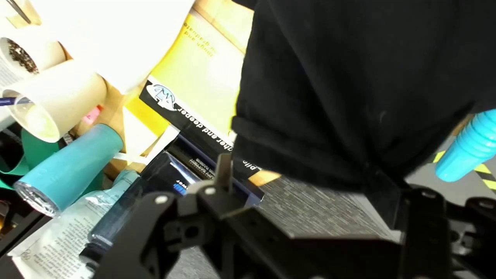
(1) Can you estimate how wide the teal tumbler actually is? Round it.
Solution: ~0.08 m
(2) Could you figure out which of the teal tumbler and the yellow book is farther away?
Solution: the teal tumbler
